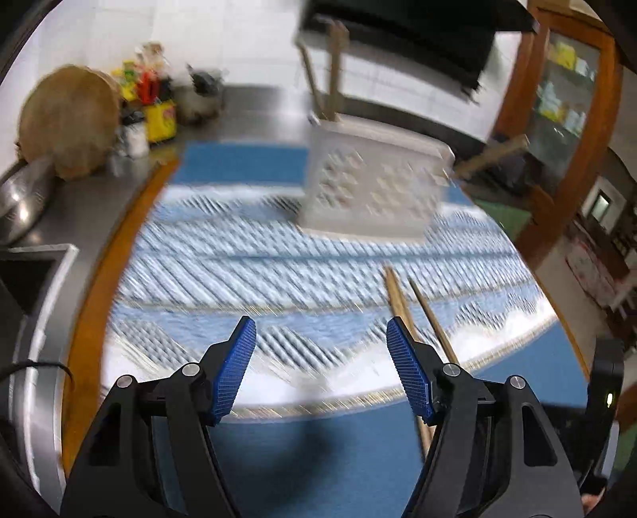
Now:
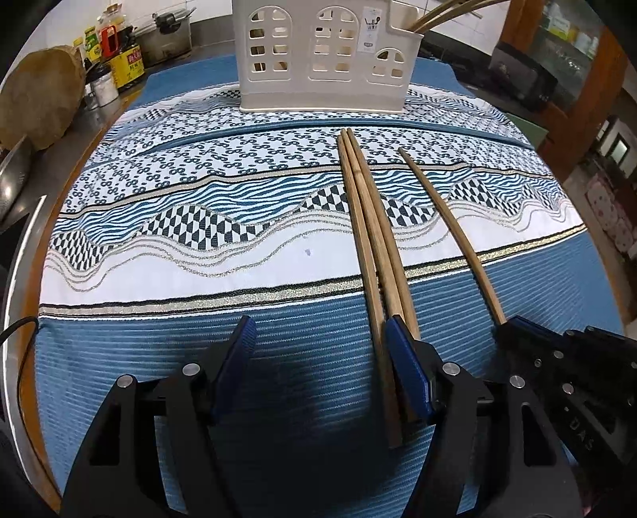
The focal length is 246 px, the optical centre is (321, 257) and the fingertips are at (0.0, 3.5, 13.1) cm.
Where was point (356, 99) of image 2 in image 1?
[390, 229]
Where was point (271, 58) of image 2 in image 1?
[337, 195]
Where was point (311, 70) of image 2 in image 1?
[366, 210]
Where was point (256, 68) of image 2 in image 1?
[322, 200]
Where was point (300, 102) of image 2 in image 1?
[348, 230]
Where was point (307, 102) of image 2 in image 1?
[354, 230]
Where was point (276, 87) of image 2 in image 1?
[334, 218]
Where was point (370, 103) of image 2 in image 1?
[401, 233]
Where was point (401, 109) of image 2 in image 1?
[422, 236]
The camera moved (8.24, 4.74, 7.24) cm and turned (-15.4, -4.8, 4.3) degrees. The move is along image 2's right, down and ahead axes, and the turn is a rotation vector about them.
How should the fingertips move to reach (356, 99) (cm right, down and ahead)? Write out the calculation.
In image 1: (390, 229)
Lens distortion: noticeable, but triangulation still works here
Corrected for the turn = (390, 229) rotated by (15.4, 4.8, -4.3) degrees = (414, 150)
Parallax in x = 414 − 356 = 58 px
Pixels from centre = 414 − 321 = 93 px
Depth = (focal length × move right − pixels from centre × move ahead) ÷ parallax = (246 × 8.24 − 93 × 7.24) ÷ 58 = (2027.04 − 673.32) ÷ 58 = 1353.72 ÷ 58 = 23.3 cm
Right of the camera ≈ 3.9 cm
Down from the camera ≈ -17.8 cm
From the fingertips = (right, down, depth) − fingertips = (3.9, -17.8, 23.3) − (0.0, 3.5, 13.1) = (3.9, -21.3, 10.2) cm
Between the fingers? no
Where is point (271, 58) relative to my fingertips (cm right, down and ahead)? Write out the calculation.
In image 1: (337, 195)
Lens distortion: too large to triangulate
Depth ≈ 17.6 cm
Right of the camera ≈ -4.8 cm
Down from the camera ≈ -19.2 cm
From the fingertips = (right, down, depth) − fingertips = (-4.8, -19.2, 17.6) − (0.0, 3.5, 13.1) = (-4.8, -22.7, 4.5) cm
Between the fingers? no
